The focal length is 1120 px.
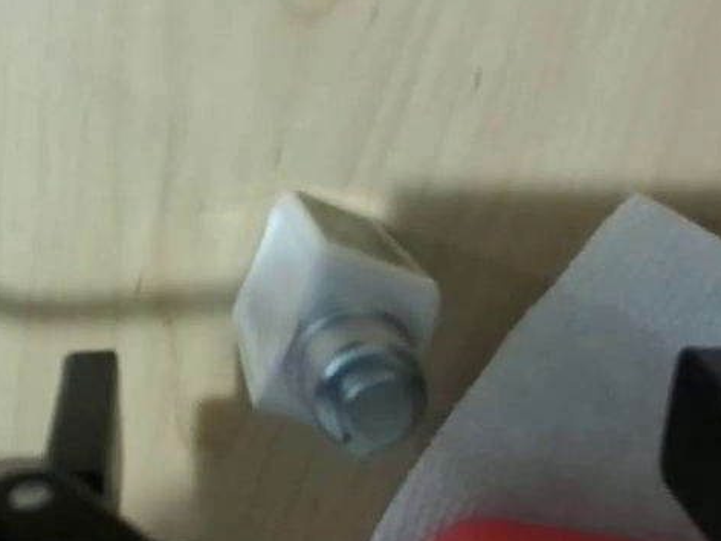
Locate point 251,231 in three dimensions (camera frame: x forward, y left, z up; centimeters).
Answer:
(23.4, 2.3, 0.8)

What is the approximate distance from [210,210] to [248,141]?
0.016 metres

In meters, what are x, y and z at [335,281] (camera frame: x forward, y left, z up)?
(0.183, 0.004, -0.002)

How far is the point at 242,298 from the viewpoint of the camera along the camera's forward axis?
0.232 metres

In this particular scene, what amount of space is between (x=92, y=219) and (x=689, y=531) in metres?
0.152

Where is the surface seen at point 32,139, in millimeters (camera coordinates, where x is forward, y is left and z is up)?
(220, 66, 27)

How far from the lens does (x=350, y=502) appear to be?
25.5 centimetres

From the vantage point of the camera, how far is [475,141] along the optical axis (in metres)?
0.239

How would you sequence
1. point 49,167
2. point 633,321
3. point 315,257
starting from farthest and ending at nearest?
point 633,321 > point 49,167 > point 315,257

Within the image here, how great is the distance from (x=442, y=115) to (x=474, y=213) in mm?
22

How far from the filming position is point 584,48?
0.781ft

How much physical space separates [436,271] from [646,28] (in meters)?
0.065

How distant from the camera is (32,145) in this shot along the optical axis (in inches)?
8.68

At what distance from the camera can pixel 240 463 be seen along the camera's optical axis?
0.812ft

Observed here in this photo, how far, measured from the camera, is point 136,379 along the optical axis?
0.780ft

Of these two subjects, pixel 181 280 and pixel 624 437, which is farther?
pixel 624 437

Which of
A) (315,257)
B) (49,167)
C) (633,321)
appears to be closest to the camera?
(315,257)

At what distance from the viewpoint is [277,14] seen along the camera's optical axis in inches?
8.81

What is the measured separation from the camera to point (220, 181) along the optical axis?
0.755 feet

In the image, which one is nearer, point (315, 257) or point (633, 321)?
point (315, 257)

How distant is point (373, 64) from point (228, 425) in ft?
0.273

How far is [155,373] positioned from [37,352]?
26mm

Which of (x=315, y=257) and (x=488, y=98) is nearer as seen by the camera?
(x=315, y=257)
